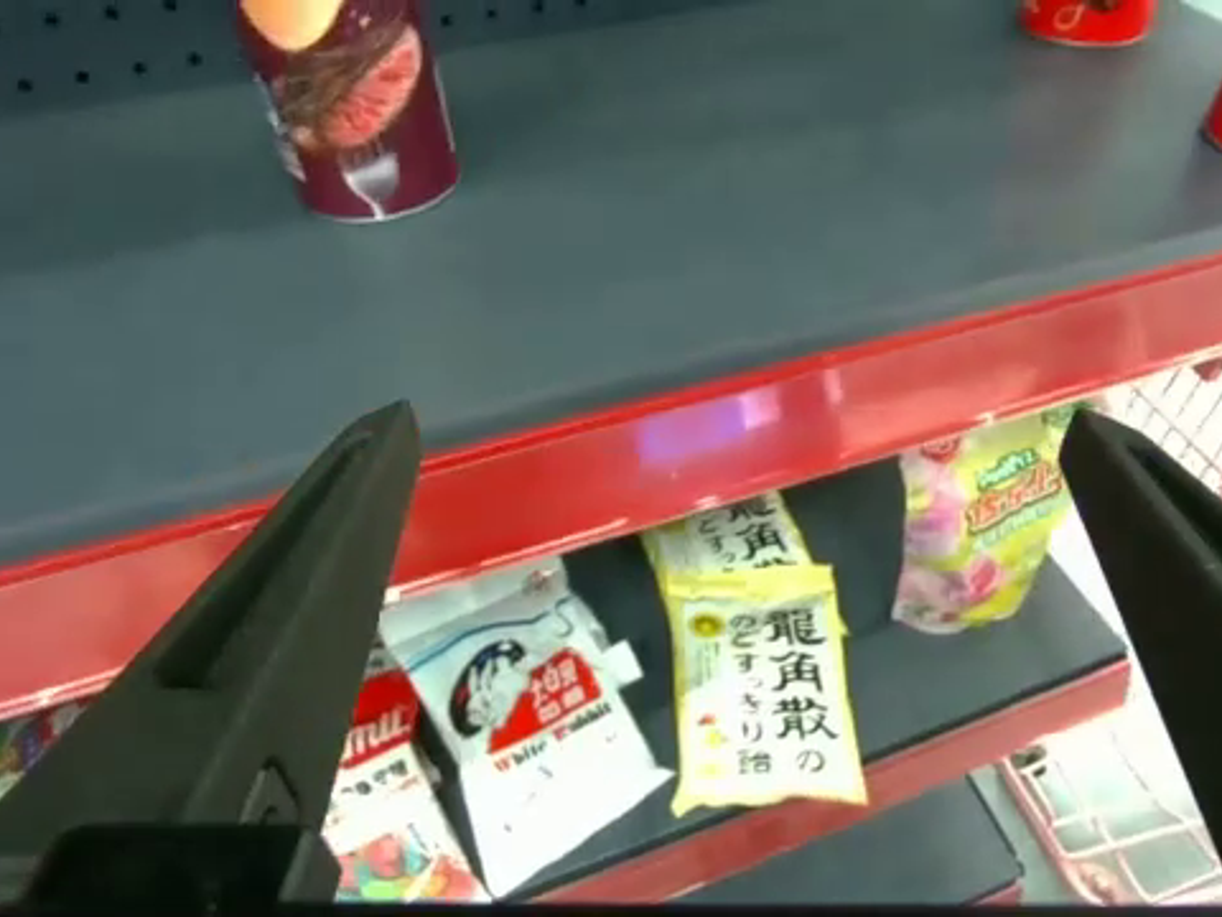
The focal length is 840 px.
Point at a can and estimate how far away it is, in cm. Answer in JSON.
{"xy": [342, 62], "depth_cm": 28.4}
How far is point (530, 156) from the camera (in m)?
0.361
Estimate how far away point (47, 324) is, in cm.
28.9
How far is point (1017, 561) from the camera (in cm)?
63.1
